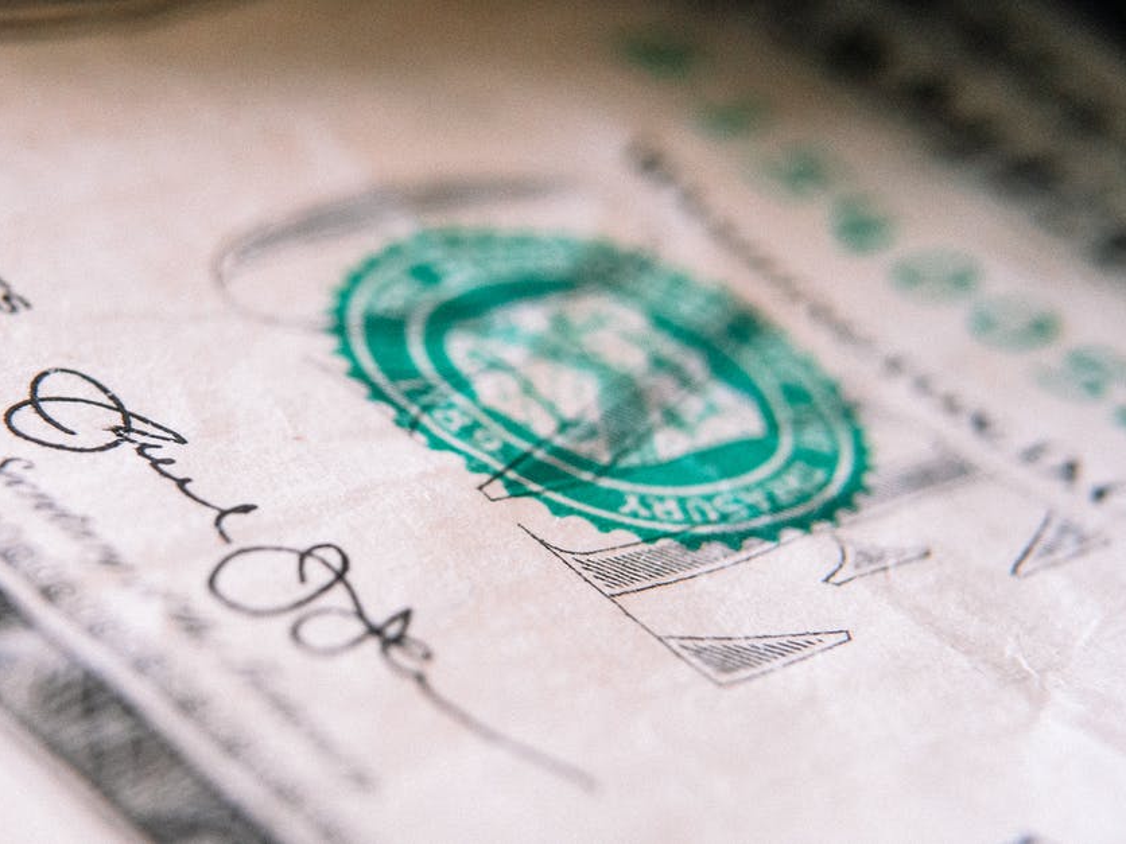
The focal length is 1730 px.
Input: I need the length of the green treasury seal seen at column 601, row 385. [centimeters] Use a full sentence.
Output: The physical length of the green treasury seal seen at column 601, row 385 comes to roughly 1.7 centimetres.
Input: Measure longest side of the handwritten signature in black ink seen at column 252, row 567. [centimeters] Use a full sentence.
Output: The estimate for the length of the handwritten signature in black ink seen at column 252, row 567 is 1.8 centimetres.
